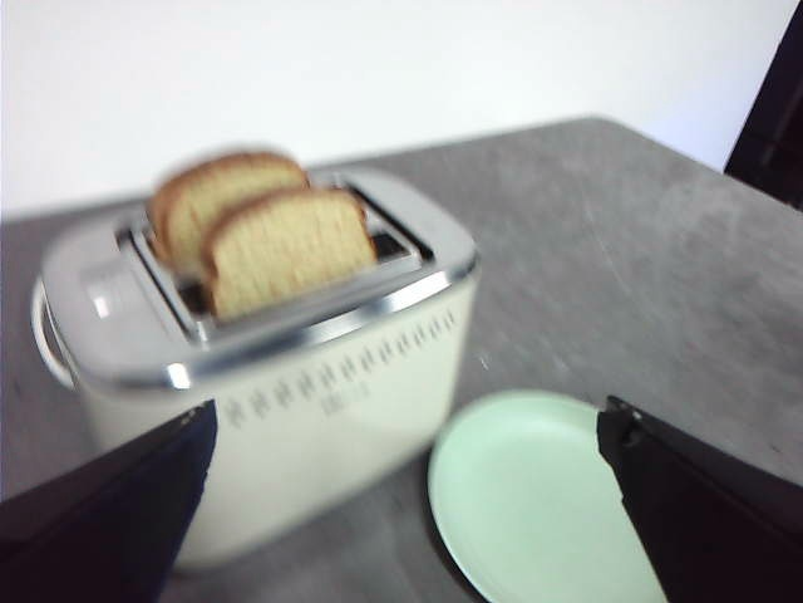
The sideways and vertical offset from the gripper's axis to the sage-green plate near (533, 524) is 9 centimeters right and 24 centimeters down.
The lateral correction needed for the toaster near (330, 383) is to the left.
For alignment with the bread near (285, 244), the direction of travel is left.
Ignoring sideways offset, the bread near (285, 244) is ahead of the fingertips along the gripper's axis by 20 centimeters.
Depth-wise, along the approach, the toaster lies in front of the fingers by 18 centimeters.
